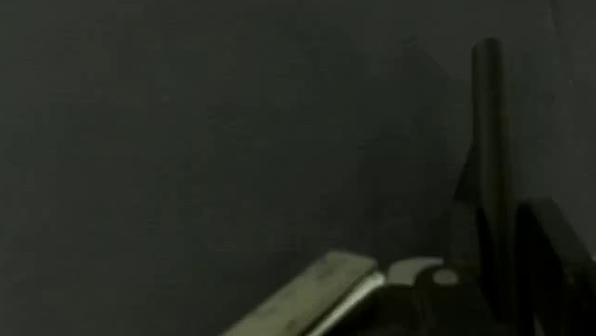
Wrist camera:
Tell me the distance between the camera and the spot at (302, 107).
26.0 centimetres, roughly.
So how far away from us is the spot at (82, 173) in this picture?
22.7 centimetres.
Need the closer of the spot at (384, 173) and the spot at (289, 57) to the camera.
The spot at (384, 173), by the look of it.
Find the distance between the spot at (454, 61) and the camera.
Around 29.3 centimetres.
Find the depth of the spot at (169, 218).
Roughly 21.7 centimetres.
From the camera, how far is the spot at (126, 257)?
Roughly 20.6 centimetres.
